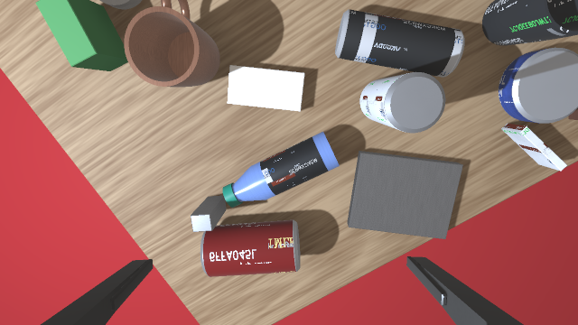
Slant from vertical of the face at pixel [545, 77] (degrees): 90
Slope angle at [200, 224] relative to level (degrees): 0
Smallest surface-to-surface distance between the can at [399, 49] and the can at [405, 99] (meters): 0.012
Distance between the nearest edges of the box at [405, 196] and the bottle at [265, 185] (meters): 0.026
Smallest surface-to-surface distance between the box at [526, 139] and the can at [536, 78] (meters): 0.008
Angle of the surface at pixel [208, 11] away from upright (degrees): 90
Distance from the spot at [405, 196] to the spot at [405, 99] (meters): 0.177
